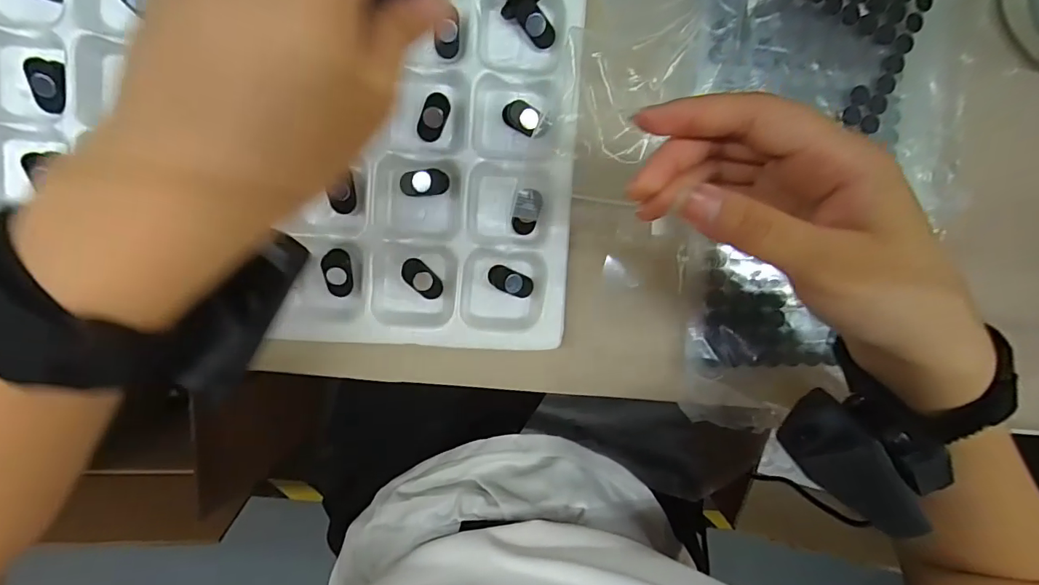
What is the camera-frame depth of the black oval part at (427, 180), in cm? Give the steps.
Edge pixels: (399, 186), (449, 180)
Physical size across the view ≈ 2.5 cm
Size in the image = √((449 - 399)² + (186 - 180)²) = 50 px
Focal length ≈ 480 px
Distance from the camera = focal length × physical size / size in the image = 480 × 2.5 / 50 = 24.0 cm
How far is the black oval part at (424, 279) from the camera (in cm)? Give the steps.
Edge pixels: (404, 262), (440, 296)
Physical size across the view ≈ 2.5 cm
Size in the image = √((440 - 404)² + (296 - 262)²) = 50 px
Distance from the camera = focal length × physical size / size in the image = 480 × 2.5 / 50 = 24.0 cm
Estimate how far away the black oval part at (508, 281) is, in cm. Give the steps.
Edge pixels: (487, 271), (532, 292)
Physical size across the view ≈ 2.5 cm
Size in the image = √((532 - 487)² + (292 - 271)²) = 50 px
Distance from the camera = focal length × physical size / size in the image = 480 × 2.5 / 50 = 24.0 cm
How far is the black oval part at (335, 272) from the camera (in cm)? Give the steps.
Edge pixels: (333, 248), (341, 297)
Physical size across the view ≈ 2.5 cm
Size in the image = √((341 - 333)² + (297 - 248)²) = 50 px
Distance from the camera = focal length × physical size / size in the image = 480 × 2.5 / 50 = 24.0 cm
